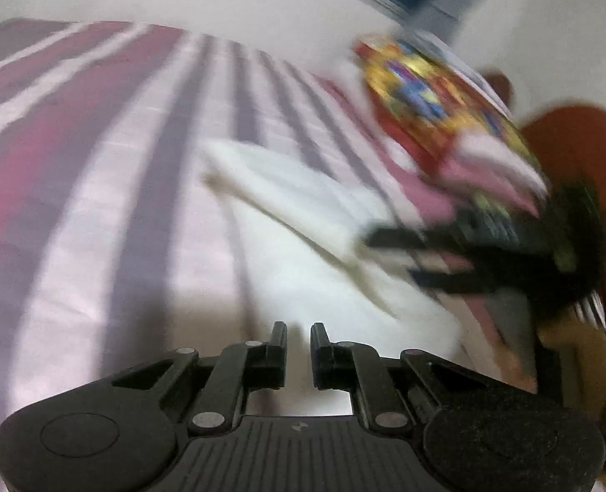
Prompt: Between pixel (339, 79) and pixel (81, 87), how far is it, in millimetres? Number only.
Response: 832

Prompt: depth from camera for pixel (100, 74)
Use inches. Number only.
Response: 17.0

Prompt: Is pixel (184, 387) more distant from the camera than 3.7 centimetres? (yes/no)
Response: yes

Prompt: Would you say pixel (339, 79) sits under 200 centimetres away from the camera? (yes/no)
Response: yes

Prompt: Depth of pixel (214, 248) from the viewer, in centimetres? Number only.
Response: 26.9

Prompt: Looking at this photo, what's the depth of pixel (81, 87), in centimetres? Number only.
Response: 37.5

